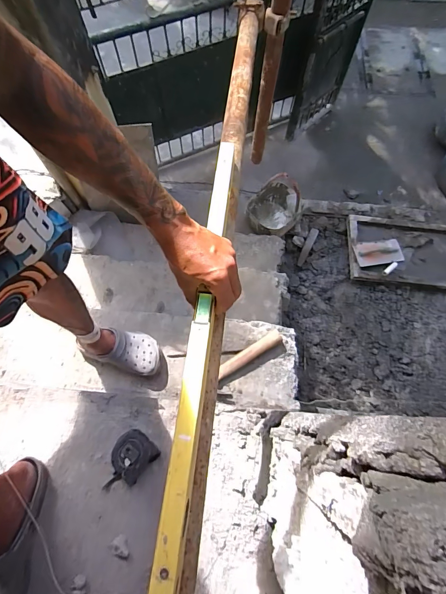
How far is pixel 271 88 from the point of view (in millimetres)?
948

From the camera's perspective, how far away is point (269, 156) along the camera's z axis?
2298 millimetres

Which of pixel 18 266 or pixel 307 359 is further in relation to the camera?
pixel 307 359

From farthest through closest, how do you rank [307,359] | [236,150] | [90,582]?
[307,359] > [90,582] > [236,150]

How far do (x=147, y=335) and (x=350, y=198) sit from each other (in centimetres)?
169.2

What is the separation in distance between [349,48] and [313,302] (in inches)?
60.03

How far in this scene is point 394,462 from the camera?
18.4cm

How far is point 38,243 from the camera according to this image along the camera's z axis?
1.819 feet

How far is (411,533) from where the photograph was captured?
0.129m

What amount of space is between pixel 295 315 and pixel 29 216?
1.512 meters

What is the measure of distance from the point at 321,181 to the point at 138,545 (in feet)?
6.837

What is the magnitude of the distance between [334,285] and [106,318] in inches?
49.80

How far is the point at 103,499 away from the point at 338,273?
1.569 metres

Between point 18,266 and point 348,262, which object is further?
point 348,262

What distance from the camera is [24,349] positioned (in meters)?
1.103

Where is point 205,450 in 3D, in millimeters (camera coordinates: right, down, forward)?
(-23, 179, 443)

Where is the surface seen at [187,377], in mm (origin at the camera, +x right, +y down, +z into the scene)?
(-44, 92, 427)

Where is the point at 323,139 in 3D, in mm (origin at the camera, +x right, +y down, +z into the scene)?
(738, -1176, 2319)

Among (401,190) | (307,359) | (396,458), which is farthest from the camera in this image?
(401,190)

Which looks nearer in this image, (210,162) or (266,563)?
(266,563)

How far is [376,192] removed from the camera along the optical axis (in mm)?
2126

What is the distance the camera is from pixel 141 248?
174.7 centimetres

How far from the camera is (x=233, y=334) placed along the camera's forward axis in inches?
44.14
